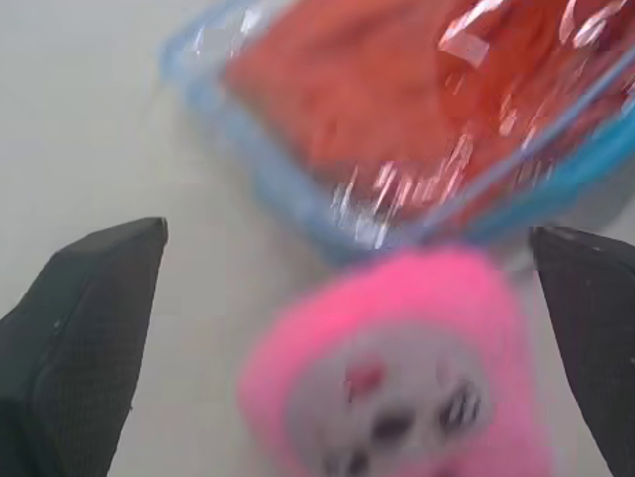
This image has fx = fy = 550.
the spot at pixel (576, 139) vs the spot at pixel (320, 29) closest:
the spot at pixel (576, 139)
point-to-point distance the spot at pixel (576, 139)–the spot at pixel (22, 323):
183 mm
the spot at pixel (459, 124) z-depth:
200 mm
